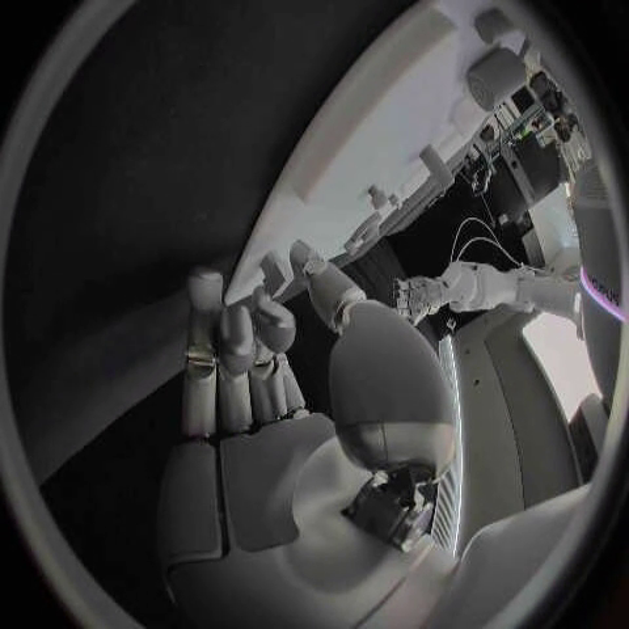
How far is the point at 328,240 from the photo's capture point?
217mm

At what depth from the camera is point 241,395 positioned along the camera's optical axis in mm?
90

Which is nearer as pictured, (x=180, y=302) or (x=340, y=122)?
(x=340, y=122)

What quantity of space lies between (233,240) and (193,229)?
0.033 m

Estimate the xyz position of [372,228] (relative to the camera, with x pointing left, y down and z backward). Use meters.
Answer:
(-0.107, -0.114, -0.274)

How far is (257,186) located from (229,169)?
0.84 inches

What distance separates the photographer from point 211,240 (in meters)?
0.089

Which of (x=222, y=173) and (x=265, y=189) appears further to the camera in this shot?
(x=265, y=189)

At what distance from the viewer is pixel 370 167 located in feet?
0.309

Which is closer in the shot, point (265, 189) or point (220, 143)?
point (220, 143)

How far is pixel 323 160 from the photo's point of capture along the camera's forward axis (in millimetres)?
71

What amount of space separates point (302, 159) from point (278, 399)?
0.107 m

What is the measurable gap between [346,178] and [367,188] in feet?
0.141

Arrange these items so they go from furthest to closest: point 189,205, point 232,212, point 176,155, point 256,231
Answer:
point 256,231 → point 232,212 → point 189,205 → point 176,155

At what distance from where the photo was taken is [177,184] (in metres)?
0.050

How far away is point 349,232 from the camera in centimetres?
25.6

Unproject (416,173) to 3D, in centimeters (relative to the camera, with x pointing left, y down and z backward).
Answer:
(-15.3, -16.1, -19.6)

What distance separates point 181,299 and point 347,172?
125mm

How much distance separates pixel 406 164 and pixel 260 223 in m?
0.143

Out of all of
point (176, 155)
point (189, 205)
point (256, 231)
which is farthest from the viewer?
point (256, 231)

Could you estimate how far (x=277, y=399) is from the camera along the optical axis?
0.101 metres

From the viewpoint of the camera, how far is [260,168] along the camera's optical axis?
0.074m

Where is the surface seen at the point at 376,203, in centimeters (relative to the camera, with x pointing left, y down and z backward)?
(-5.3, -6.9, -12.2)
